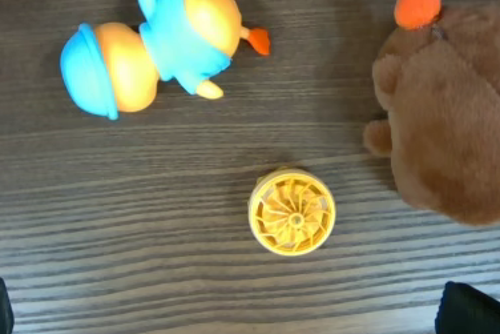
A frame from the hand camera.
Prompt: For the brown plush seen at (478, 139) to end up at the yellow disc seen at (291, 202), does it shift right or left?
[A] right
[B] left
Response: [B] left

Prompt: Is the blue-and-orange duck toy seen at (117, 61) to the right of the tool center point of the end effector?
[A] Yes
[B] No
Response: [B] No

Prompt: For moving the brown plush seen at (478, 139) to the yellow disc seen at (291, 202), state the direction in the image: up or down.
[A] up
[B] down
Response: [B] down

